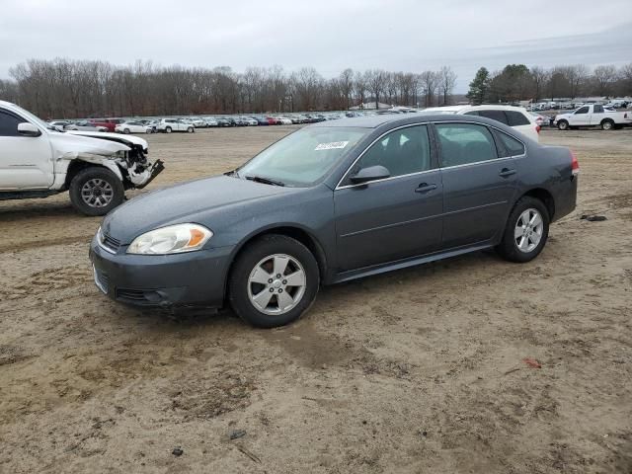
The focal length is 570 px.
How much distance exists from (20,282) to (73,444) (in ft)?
10.4

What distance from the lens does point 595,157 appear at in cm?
1736

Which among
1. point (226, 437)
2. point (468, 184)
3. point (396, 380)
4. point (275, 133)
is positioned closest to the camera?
point (226, 437)

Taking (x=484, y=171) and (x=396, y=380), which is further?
(x=484, y=171)

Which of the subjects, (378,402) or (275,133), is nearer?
(378,402)

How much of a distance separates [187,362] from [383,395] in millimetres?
1331

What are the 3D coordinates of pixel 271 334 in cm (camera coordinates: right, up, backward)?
(-33, -71, -417)

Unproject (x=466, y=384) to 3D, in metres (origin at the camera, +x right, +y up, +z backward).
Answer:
(0.90, -0.88, -3.40)

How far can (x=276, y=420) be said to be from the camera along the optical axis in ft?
10.1

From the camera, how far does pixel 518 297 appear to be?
15.9ft

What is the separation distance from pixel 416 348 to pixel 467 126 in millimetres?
2452

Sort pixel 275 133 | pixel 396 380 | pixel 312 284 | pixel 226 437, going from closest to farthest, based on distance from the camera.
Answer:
pixel 226 437 → pixel 396 380 → pixel 312 284 → pixel 275 133

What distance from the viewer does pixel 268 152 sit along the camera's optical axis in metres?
5.60

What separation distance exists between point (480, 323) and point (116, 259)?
2734 millimetres

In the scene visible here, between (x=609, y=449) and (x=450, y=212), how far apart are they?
262 cm

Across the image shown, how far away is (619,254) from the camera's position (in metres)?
6.04

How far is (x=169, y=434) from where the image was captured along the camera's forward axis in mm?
2955

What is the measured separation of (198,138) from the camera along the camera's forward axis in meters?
42.7

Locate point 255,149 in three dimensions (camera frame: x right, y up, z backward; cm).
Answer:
(-274, 395, -2570)

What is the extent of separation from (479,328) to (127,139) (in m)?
7.51

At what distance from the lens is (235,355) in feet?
12.6

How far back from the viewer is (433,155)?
5.07 metres

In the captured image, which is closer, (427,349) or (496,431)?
(496,431)
